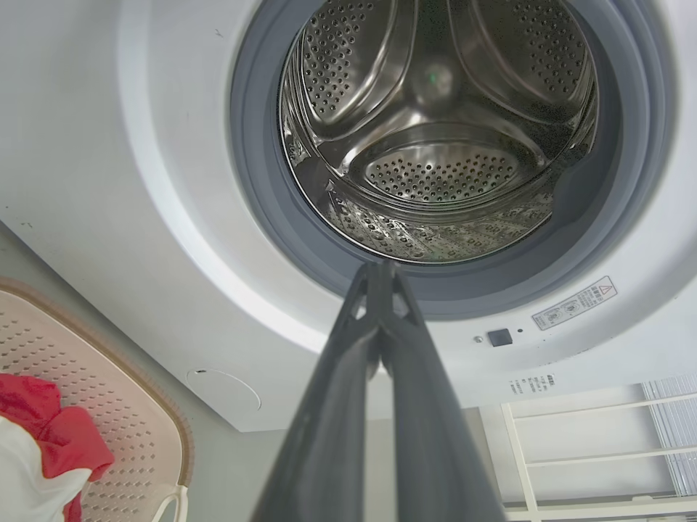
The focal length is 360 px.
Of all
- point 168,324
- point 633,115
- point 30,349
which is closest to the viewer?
point 633,115

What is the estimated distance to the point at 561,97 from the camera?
1.774 feet

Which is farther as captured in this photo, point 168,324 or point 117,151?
point 168,324

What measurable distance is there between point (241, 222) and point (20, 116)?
0.207 meters

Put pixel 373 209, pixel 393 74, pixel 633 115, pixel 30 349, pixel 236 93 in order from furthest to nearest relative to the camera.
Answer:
pixel 373 209
pixel 393 74
pixel 30 349
pixel 236 93
pixel 633 115

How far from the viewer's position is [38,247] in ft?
1.431

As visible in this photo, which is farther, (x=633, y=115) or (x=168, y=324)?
(x=168, y=324)

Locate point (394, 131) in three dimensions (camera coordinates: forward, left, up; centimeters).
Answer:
(64.9, -8.5, 23.9)

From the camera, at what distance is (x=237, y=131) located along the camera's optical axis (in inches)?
12.11

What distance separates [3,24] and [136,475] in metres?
0.439

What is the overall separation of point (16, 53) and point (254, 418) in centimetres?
50.5

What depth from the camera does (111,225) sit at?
15.03 inches

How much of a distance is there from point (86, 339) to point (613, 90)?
1.611 ft

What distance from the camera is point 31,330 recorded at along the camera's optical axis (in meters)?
0.352

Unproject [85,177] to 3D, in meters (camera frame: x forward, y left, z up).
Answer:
(0.352, 0.244, 0.078)

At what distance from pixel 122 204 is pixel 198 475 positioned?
16.78 inches

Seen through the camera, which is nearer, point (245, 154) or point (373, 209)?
point (245, 154)

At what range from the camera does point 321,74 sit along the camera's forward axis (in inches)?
24.95

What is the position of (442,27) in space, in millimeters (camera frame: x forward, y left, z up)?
(531, -145, 365)

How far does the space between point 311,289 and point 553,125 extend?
1.644 ft

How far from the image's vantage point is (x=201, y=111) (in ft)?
1.002

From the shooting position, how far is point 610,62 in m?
0.212

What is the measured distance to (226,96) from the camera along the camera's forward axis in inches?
11.51
